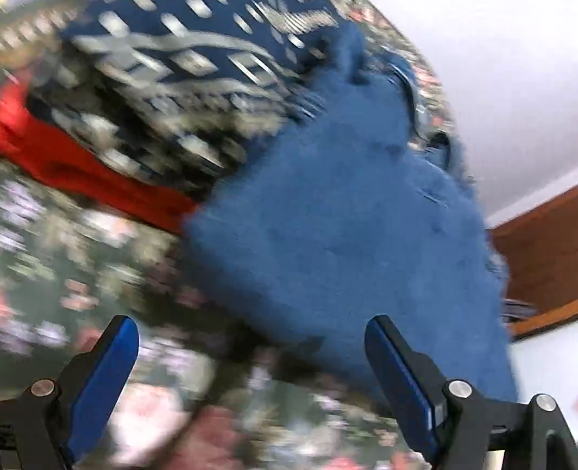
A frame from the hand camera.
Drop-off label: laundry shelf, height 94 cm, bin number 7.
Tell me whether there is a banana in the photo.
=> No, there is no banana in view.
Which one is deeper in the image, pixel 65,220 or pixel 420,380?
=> pixel 65,220
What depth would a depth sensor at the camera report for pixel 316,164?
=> 15.8 centimetres
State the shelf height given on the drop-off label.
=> The shelf height is 94 cm.
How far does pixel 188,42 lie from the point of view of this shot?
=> 11.8 centimetres
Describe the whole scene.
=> Several pieces of fabric lie together on a floral-patterned cloth, seen from just above a gripper. The view is slightly blurry, with a pale surface and something brown at the right side.
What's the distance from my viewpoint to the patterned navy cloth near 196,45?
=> 12.0 centimetres
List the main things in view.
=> Blue garment, patterned fabrics, red fabric, gripper fingers
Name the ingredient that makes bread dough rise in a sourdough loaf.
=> Sourdough starter (wild yeast)
